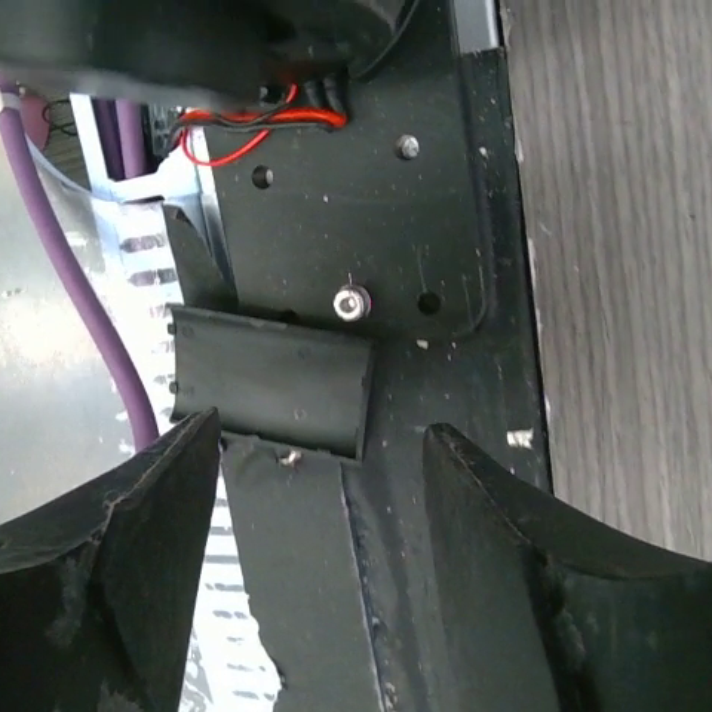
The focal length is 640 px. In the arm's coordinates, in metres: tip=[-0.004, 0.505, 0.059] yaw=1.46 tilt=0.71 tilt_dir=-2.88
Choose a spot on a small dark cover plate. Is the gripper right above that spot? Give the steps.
Small dark cover plate: pixel (282, 374)
Going straight down, the gripper lands at: (352, 396)
Offset right in the picture: about -0.022 m
Offset up in the picture: about 0.004 m
Picture right, in the arm's axes = (cos(yaw), sin(yaw)) = (cos(1.46), sin(1.46)) = (0.111, 0.994)
Picture up, in the arm's axes = (-sin(yaw), cos(yaw)) = (-0.994, 0.111)
Move = offset right * picture right + offset up * picture up = -0.022 * (0.111, 0.994) + 0.004 * (-0.994, 0.111) = (-0.006, -0.021) m
New position = tip + move = (-0.004, 0.505) + (-0.006, -0.021) = (-0.010, 0.484) m
Length of the move = sqrt((-0.006)^2 + (-0.021)^2) = 0.022 m
Lined up (within 0.02 m)? 0.022 >= 0.02, so no
